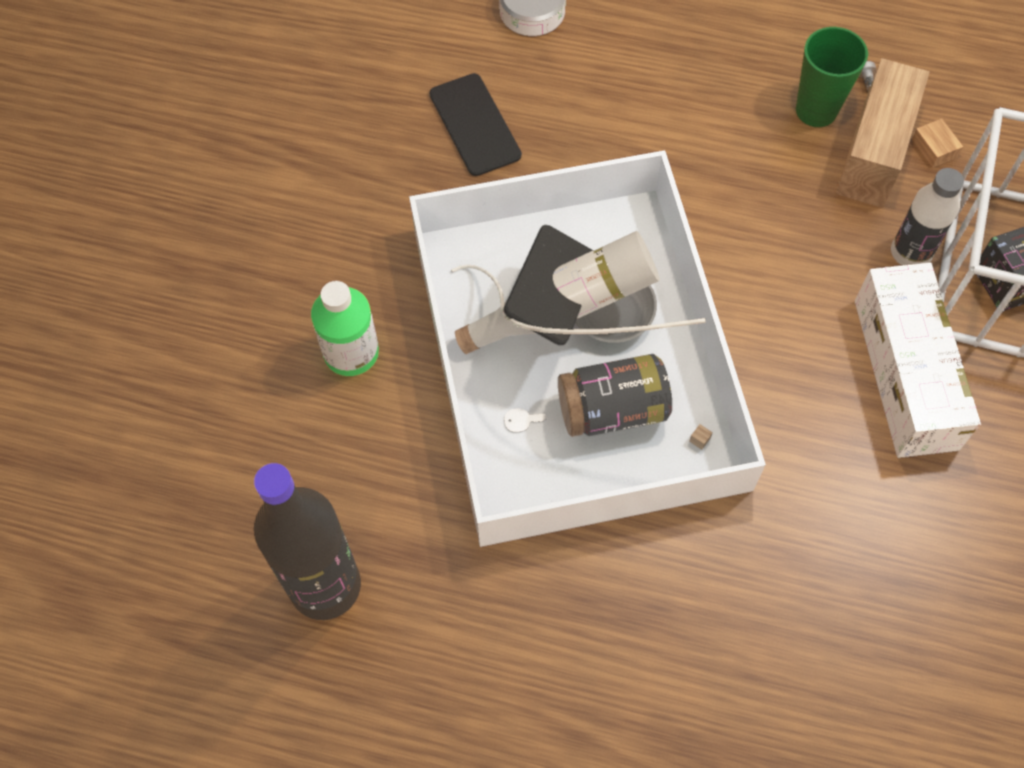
[request] Give the depth of the key at x=521, y=420 relative to the camera. I need it in m.
[reply] 1.38 m
[request] depth from camera for pixel x=767, y=692
I need it in m.
[reply] 1.26 m
[request] From the camera's viewpoint, is the bottle at x=580, y=286 closer in than the bolt at x=868, y=73?
[reply] yes
[request] What's the depth of pixel x=370, y=361 in this frame (m)?
[reply] 1.41 m
[request] depth from camera for the cube at x=700, y=436
I need it in m.
[reply] 1.36 m
[request] Compute the depth of pixel x=964, y=571 in camera coordinates. I need it in m.
[reply] 1.31 m
